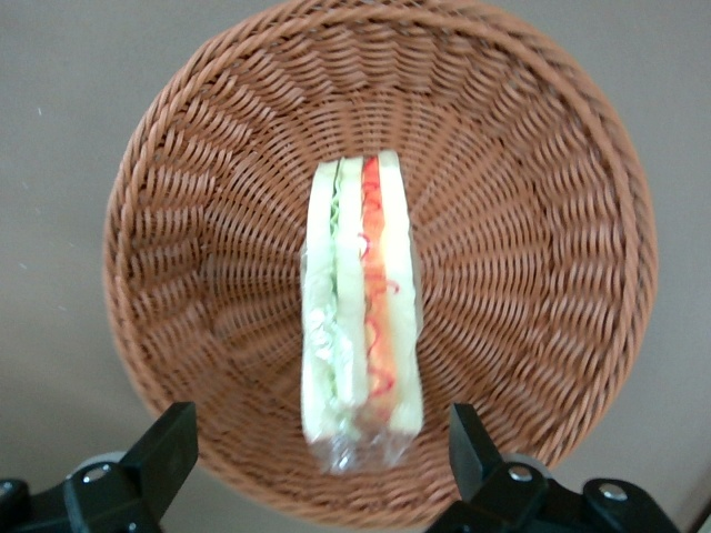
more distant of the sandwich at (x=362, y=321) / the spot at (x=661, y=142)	the spot at (x=661, y=142)
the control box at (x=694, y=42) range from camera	control box not visible
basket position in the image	(x=190, y=189)
